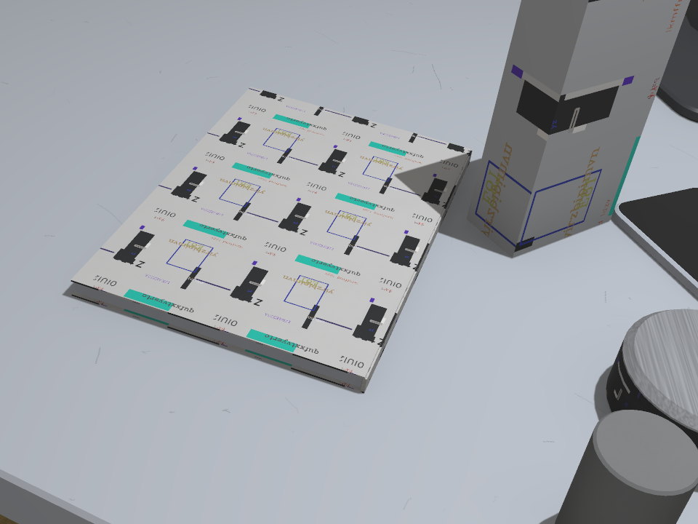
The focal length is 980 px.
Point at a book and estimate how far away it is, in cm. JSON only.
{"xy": [284, 236], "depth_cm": 51.8}
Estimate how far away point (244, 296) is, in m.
0.476
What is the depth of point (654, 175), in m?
0.637
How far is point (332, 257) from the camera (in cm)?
50.9
